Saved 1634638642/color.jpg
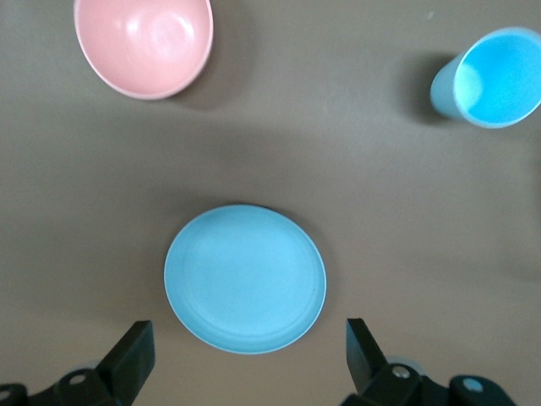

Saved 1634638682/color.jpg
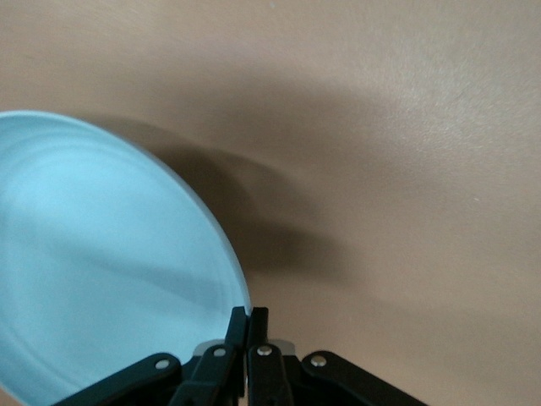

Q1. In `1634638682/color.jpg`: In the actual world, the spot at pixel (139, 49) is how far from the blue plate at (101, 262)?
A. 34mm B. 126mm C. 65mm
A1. B

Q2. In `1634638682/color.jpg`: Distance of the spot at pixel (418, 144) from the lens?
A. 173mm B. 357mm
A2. A

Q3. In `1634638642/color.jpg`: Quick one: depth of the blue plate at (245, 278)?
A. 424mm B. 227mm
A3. A

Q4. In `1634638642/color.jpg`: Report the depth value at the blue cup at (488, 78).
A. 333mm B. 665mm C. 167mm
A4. A

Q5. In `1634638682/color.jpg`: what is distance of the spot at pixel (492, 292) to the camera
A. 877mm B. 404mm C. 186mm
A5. C

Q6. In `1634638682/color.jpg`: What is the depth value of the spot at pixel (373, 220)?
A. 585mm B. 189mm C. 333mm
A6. B

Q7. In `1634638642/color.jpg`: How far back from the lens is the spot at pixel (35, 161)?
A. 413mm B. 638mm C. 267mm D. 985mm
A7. A

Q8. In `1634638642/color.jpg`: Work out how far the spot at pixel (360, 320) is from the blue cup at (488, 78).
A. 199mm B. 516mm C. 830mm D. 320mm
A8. D

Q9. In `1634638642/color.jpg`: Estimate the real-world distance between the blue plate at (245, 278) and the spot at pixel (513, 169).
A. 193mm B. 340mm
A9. B

